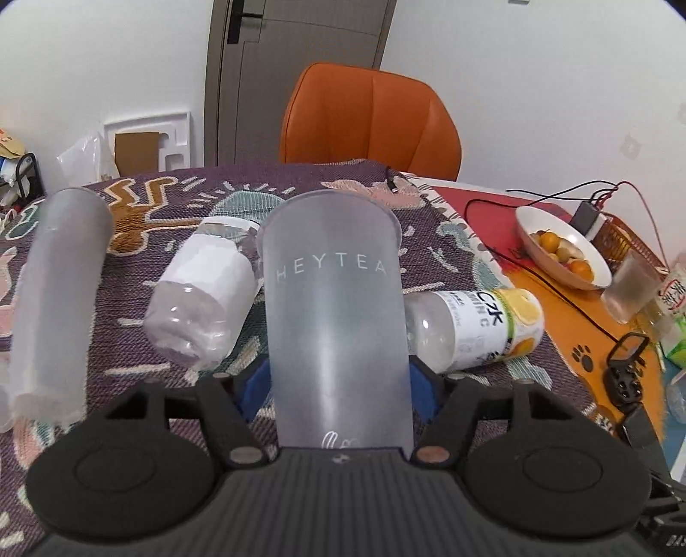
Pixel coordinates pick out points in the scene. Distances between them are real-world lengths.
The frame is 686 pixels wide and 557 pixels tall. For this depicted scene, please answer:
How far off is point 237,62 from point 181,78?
27.7 centimetres

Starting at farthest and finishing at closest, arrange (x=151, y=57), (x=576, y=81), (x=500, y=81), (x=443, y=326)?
1. (x=151, y=57)
2. (x=500, y=81)
3. (x=576, y=81)
4. (x=443, y=326)

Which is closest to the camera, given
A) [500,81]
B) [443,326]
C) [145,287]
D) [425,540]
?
[425,540]

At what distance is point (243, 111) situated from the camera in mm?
1360

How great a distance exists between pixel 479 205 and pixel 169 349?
522 millimetres

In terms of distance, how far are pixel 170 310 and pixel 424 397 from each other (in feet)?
0.49

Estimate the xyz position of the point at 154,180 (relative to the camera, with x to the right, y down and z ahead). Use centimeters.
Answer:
(-25.9, -14.8, 37.0)

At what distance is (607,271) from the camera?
0.39 m

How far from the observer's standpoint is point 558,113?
0.64 metres

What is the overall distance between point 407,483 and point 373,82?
0.83 m

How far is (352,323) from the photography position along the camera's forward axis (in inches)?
4.75

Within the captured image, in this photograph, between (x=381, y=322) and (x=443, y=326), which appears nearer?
(x=381, y=322)

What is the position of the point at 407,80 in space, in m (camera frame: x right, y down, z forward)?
(0.176, -0.543, 0.701)

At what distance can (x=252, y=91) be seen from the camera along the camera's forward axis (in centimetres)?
130.3

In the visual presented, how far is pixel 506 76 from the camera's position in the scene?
0.76 meters

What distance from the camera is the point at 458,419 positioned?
0.07 m

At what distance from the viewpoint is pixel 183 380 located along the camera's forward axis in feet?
0.64

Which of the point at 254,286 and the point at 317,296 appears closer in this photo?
the point at 317,296

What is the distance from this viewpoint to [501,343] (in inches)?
8.44

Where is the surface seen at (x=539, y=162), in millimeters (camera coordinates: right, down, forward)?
(579, -364, 748)

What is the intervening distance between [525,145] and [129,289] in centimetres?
101.6

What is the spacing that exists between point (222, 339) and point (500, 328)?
19.5cm

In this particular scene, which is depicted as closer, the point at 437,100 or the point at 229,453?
the point at 229,453
